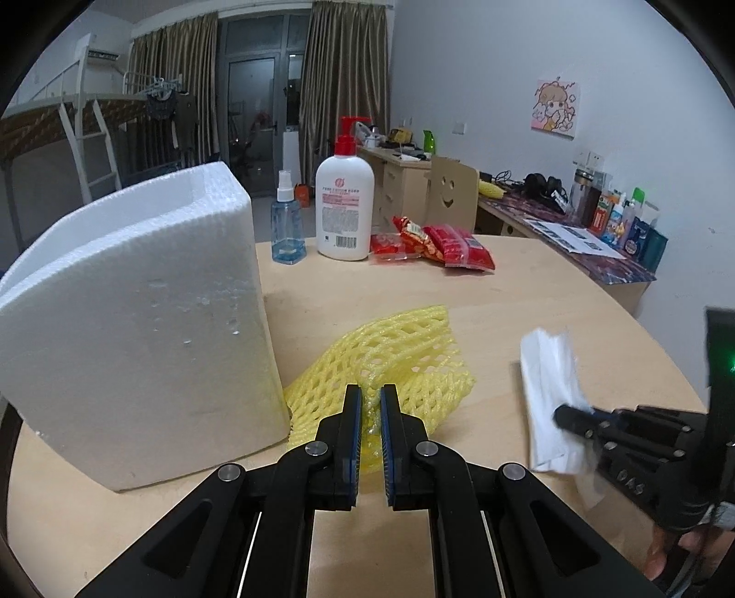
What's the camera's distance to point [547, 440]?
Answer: 166 mm
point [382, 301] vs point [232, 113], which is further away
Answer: Point [232, 113]
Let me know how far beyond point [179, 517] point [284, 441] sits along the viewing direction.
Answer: 136 mm
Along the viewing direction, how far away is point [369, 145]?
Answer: 2164 mm
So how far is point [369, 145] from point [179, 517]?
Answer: 2654 mm
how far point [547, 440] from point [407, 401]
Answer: 134 mm
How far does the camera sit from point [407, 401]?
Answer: 126 mm
